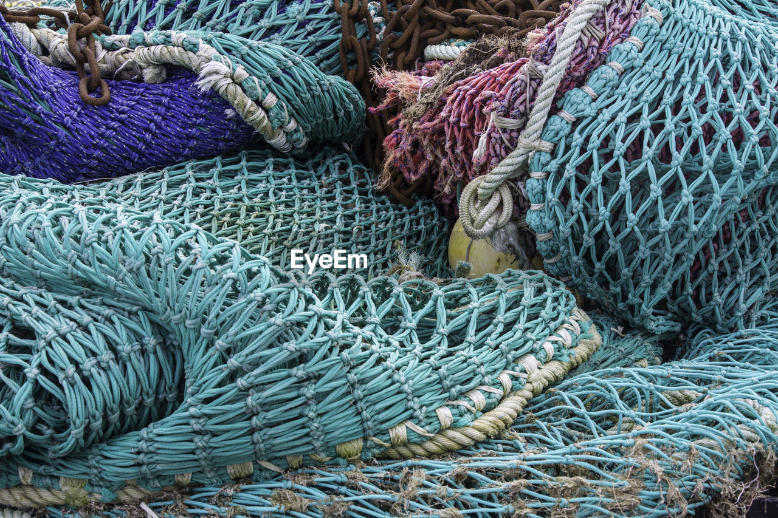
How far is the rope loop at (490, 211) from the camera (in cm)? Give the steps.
Edge pixels: (484, 175), (484, 238)
Real size ≈ 12.4 cm
Size in pixels = 238 - 175 = 63 px
Focal length ≈ 680 px
Depth = focal length · real size / size in pixels = 680 · 12.4 / 63 = 133.8 cm
